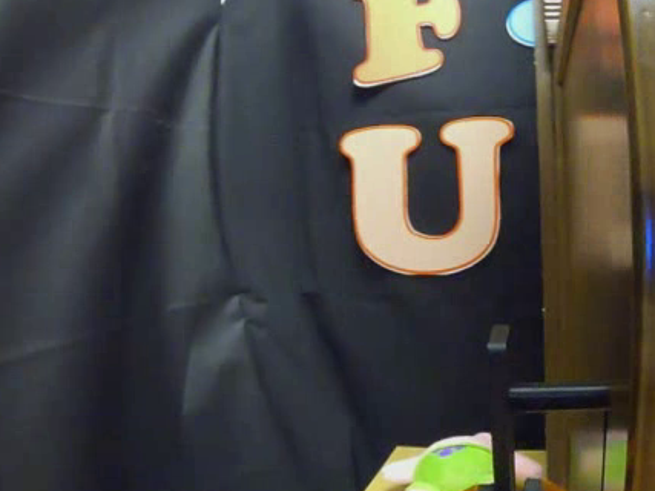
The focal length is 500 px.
- the depth at pixel 236,210? (Unit: millimeters)
= 969
- Guess how far pixel 217,204 is from the lens. (Unit: millimeters)
= 955
- At what distance from the camera does pixel 428,393 appear? (Unit: millimeters)
= 962
- At what distance from the camera does pixel 174,439 appear? (Unit: millimeters)
= 771
- What is the Euclidean distance between pixel 418,5 and pixel 217,204? (Unit: millimeters)
= 596
